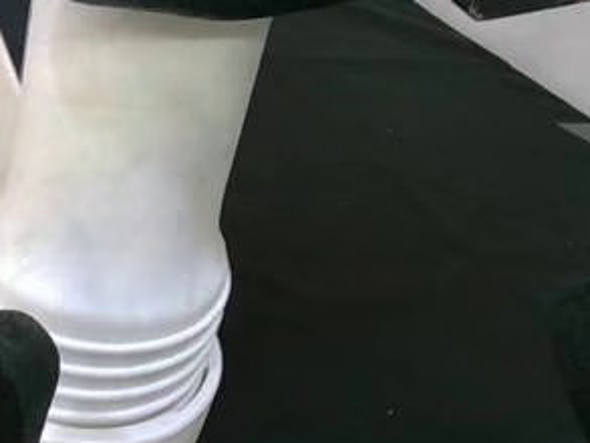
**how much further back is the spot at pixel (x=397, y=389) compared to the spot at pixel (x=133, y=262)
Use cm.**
12.5cm farther.

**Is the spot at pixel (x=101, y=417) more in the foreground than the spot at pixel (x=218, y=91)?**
no

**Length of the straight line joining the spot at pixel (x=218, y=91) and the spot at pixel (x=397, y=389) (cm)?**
roughly 16.6cm

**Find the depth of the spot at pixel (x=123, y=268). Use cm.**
15.4cm or so.

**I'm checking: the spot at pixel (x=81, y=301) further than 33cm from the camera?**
no

